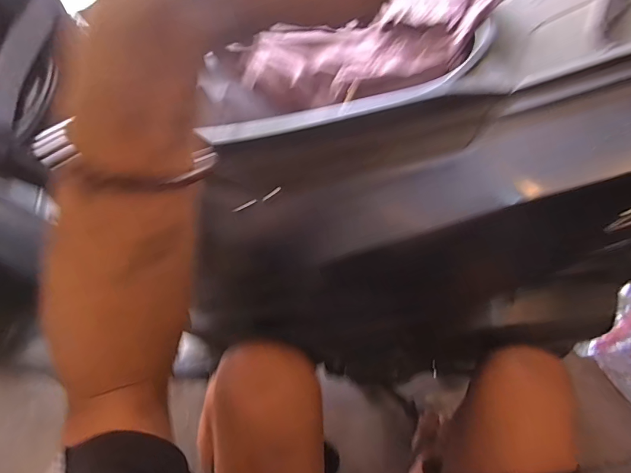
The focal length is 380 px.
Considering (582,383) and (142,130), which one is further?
(582,383)

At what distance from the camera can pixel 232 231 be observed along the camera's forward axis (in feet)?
1.119

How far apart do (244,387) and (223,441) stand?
4.9 centimetres

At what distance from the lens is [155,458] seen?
0.214 m

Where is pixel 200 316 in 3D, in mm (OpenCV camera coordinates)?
(-149, 103, 494)

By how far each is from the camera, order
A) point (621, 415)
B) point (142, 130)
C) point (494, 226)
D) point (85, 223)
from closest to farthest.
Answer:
point (142, 130) → point (85, 223) → point (494, 226) → point (621, 415)

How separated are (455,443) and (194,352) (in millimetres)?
352

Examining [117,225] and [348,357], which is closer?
[117,225]

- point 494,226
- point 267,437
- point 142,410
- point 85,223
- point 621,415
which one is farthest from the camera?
point 621,415

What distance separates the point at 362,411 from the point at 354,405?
2.0cm

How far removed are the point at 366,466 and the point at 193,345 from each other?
0.466 metres

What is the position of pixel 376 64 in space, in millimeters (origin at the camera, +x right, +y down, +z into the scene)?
(46, -130, 285)

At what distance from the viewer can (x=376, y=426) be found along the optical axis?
0.780 metres

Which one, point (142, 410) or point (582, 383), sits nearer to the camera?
point (142, 410)

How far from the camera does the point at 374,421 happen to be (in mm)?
783

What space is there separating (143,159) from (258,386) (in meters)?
0.255

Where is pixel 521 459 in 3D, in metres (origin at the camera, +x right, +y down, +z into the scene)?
(0.183, 0.198, 0.332)

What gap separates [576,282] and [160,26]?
0.475 meters

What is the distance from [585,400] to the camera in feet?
2.680

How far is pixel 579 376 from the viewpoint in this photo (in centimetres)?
83.5

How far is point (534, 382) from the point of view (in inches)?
13.79

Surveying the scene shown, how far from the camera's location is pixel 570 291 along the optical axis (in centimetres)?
43.3

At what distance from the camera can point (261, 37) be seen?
288 mm
